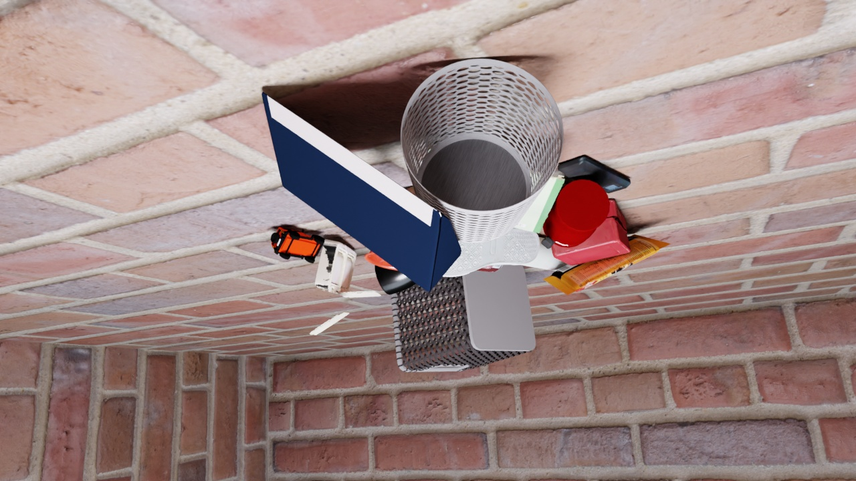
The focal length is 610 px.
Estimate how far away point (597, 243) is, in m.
1.098
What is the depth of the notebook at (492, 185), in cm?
90.0
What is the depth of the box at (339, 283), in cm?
121.1
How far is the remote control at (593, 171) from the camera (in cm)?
92.9
